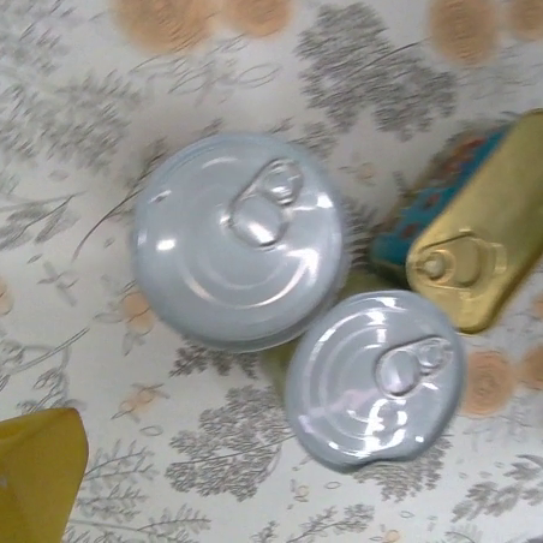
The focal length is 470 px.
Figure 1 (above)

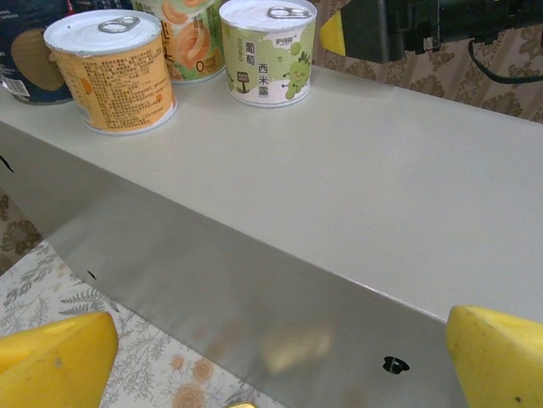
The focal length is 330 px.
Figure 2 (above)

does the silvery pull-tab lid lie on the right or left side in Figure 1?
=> right
